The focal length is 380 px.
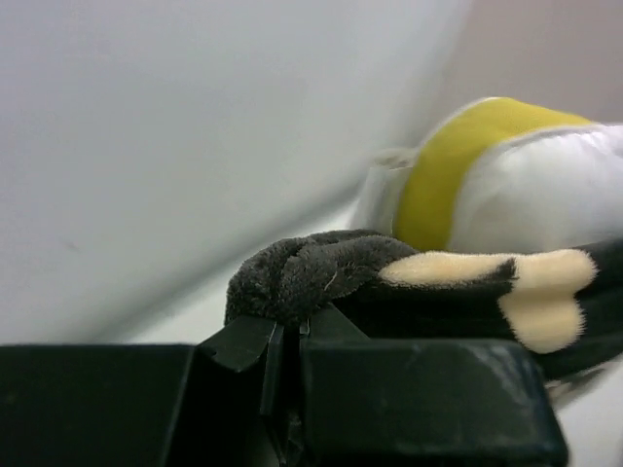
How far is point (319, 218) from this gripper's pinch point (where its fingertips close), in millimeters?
726

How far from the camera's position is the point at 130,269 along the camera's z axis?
558 millimetres

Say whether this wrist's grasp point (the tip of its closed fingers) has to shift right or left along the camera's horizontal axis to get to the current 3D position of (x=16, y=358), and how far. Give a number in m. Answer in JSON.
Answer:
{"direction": "left", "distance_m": 0.021}

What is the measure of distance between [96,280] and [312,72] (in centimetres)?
43.2

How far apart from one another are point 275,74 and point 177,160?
178 mm

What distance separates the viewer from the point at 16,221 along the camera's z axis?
39.7 cm

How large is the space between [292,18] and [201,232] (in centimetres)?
34.0

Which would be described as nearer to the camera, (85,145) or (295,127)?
(85,145)

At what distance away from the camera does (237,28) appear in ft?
1.438

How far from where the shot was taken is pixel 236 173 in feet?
1.932

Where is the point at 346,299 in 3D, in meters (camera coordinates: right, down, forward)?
(0.009, 0.018, 0.113)

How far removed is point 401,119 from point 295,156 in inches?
12.92

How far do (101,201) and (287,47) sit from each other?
31.0cm

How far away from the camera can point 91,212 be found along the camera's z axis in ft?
1.490

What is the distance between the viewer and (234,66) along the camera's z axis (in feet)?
1.534

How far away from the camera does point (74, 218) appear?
17.41 inches

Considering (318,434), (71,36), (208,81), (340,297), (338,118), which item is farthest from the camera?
(338,118)

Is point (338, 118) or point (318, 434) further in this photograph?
point (338, 118)

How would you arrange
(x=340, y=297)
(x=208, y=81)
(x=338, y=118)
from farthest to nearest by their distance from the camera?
1. (x=338, y=118)
2. (x=208, y=81)
3. (x=340, y=297)

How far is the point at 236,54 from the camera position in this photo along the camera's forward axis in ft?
1.503

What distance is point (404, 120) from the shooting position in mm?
874

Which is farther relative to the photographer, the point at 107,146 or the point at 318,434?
the point at 107,146

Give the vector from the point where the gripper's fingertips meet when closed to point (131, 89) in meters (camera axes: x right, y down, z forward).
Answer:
(-0.186, -0.173, 0.247)

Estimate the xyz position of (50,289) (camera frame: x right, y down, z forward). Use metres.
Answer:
(-0.337, 0.065, 0.480)

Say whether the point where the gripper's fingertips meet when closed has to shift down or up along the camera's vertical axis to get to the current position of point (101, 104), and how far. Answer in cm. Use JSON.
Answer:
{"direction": "up", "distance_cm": 15.4}

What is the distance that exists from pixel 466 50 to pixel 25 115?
86.1 cm

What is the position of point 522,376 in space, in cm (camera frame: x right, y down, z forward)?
(1.9, 1.2, 3.3)
